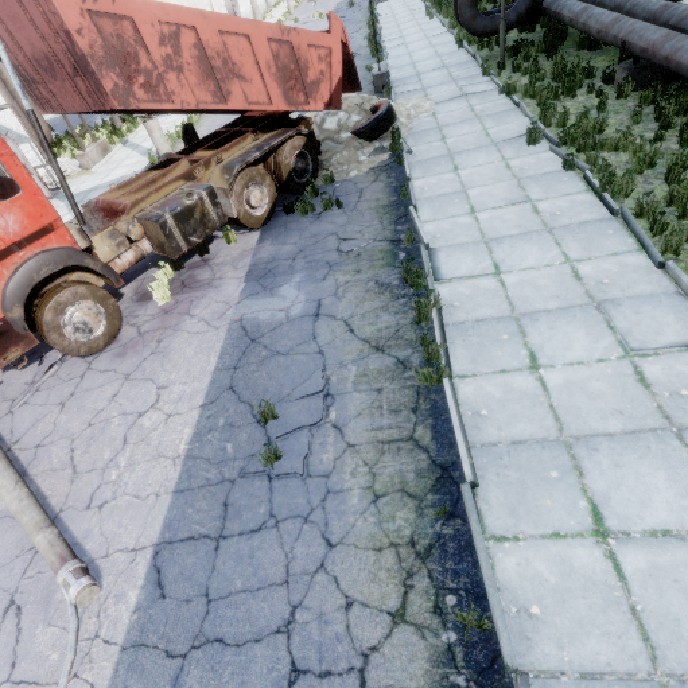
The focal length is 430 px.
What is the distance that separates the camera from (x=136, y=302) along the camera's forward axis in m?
8.61

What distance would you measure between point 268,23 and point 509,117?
6.36 meters

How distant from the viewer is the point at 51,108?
7848mm

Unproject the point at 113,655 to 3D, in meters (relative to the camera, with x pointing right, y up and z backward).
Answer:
(-2.16, -2.92, -3.92)

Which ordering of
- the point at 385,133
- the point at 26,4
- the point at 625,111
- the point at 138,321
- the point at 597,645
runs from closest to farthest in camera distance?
the point at 597,645 → the point at 26,4 → the point at 138,321 → the point at 625,111 → the point at 385,133

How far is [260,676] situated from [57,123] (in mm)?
36556

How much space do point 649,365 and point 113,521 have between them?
253 inches

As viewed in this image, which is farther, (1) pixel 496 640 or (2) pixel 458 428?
(2) pixel 458 428

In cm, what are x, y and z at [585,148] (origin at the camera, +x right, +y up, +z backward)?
(477, 388, -885)

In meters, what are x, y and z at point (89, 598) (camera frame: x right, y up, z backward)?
(-2.57, -2.57, -4.21)

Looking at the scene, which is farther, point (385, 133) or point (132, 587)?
point (385, 133)

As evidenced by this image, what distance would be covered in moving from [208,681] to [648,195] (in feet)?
27.2

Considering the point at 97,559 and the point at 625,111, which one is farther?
the point at 625,111

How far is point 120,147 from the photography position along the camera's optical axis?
61.9 feet

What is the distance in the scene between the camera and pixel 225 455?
17.5ft

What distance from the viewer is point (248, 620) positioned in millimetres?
3911

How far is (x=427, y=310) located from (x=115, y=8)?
629 cm

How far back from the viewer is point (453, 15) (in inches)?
857

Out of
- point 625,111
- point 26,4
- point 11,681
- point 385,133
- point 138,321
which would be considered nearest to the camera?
point 11,681

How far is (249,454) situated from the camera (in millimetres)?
5263

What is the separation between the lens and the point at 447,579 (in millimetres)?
3837

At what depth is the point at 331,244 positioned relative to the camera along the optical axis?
28.0 feet

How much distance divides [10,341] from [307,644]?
6022mm
